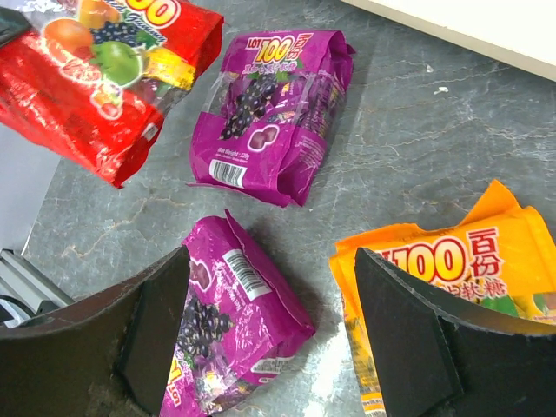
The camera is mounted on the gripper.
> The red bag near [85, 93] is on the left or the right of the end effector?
left
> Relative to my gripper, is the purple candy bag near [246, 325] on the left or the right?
left
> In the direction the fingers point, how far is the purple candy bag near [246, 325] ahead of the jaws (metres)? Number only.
0.019
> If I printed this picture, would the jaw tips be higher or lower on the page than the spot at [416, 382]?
Higher
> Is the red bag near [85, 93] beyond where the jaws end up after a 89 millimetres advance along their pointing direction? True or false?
True
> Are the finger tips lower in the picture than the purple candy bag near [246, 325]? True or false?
False
